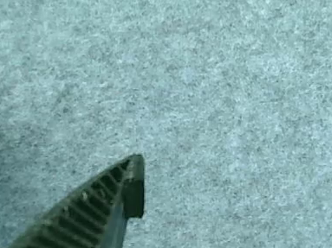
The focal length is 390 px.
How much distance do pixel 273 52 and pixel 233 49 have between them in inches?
0.83

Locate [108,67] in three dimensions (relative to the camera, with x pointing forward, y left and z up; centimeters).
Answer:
(18.7, 2.7, 2.7)

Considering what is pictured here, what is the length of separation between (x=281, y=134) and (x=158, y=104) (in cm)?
6.1

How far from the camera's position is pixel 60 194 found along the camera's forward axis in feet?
0.569

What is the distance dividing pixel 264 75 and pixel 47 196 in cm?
11.7

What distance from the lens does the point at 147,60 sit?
0.190 meters

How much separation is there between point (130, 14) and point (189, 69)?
41 millimetres

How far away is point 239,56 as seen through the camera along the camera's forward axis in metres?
0.195

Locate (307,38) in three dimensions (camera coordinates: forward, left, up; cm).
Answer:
(20.2, -7.4, 4.5)

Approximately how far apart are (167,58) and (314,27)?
3.19 inches

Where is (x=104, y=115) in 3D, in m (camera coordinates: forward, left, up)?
(0.182, 0.028, 0.004)

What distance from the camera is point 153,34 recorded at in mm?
193

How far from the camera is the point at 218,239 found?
0.580ft

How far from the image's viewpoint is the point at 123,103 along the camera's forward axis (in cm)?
18.5

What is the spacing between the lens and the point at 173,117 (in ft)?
0.609

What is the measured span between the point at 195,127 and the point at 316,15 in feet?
0.302

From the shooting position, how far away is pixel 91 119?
181mm

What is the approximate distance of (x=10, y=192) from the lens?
17.1 cm
